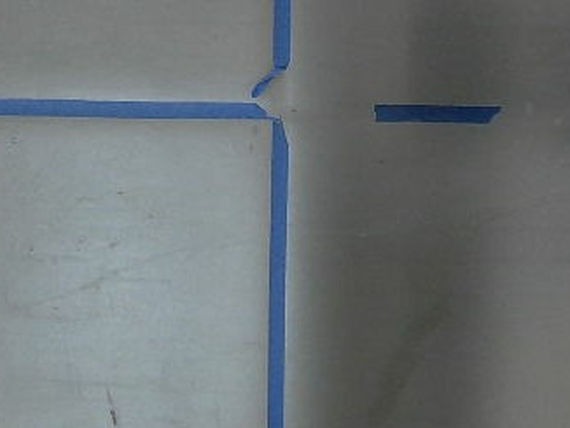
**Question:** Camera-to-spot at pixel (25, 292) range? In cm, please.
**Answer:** ~50 centimetres

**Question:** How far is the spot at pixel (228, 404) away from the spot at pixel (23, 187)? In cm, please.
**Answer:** ~18 centimetres

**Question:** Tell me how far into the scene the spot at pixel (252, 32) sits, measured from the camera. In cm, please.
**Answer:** ~47 centimetres

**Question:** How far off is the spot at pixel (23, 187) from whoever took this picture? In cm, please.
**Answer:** ~49 centimetres

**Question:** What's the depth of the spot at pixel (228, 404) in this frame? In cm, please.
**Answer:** ~51 centimetres

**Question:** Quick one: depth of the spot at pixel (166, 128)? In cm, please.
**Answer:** ~48 centimetres

